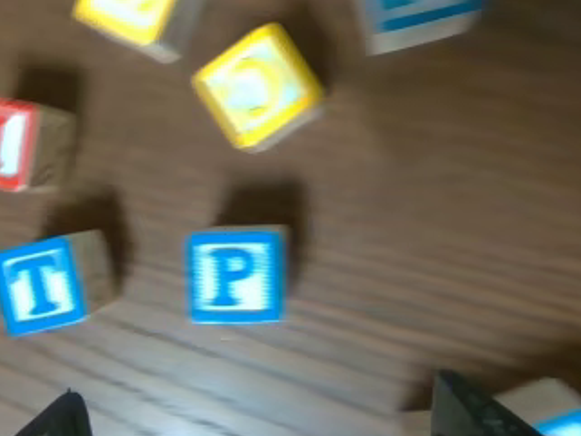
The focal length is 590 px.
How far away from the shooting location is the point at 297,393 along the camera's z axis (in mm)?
222

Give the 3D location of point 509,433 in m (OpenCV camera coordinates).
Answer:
(0.027, 0.026, 0.074)

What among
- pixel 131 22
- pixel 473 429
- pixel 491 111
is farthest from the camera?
pixel 491 111

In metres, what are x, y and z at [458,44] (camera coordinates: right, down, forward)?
(0.059, -0.061, 0.211)

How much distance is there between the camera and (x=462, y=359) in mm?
217

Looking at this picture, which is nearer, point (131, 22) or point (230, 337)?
point (131, 22)

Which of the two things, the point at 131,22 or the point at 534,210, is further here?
the point at 534,210

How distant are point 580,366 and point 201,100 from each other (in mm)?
166

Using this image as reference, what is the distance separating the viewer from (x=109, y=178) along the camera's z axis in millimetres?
224

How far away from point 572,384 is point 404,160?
0.099 meters

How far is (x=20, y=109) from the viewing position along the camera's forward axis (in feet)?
0.640

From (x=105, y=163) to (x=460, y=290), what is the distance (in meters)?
0.141

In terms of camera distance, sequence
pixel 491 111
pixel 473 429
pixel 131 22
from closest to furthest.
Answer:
pixel 473 429
pixel 131 22
pixel 491 111

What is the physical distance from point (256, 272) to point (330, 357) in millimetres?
52

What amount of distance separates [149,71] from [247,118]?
57 millimetres

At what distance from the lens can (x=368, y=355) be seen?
0.219 metres

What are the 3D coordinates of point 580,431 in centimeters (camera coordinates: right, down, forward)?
(8.7, 6.5, 18.4)

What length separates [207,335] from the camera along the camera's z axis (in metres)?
0.224

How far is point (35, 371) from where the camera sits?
23.1 centimetres

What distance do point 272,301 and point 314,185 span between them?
5.0 cm

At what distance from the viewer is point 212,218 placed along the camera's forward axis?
8.72 inches

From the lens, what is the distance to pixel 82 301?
19.7cm
